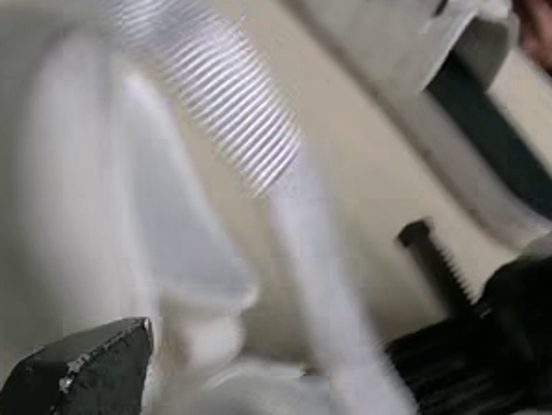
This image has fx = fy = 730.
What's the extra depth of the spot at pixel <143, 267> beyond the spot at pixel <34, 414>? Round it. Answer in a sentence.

Seen from the camera, the spot at pixel <143, 267> lies further off than the spot at pixel <34, 414> by about 0.10 m.

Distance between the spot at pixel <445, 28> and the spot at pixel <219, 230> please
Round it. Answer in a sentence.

The direct distance between the spot at pixel <445, 28> and the spot at pixel <219, 230> works out to 0.26 m.

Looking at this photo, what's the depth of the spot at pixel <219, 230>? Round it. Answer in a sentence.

The spot at pixel <219, 230> appears at a camera distance of 0.20 m.

